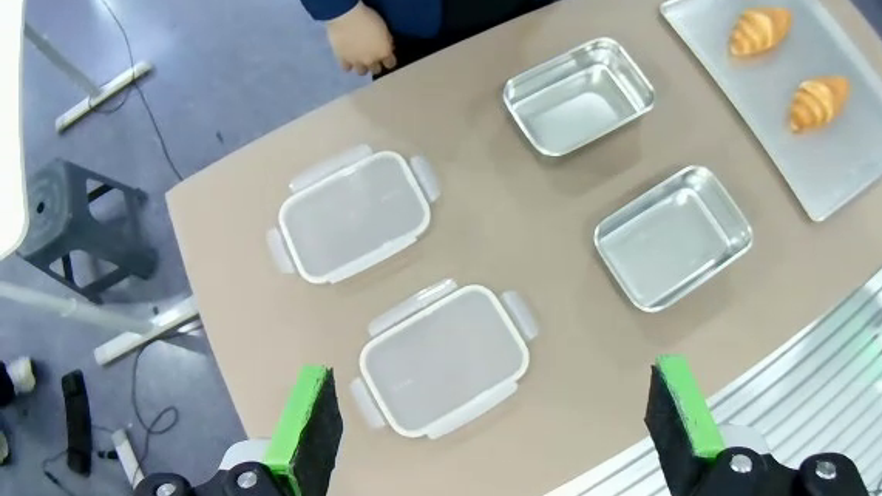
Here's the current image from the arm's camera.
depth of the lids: 66.2 cm.
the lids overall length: 23.8 cm.
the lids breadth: 16.6 cm.
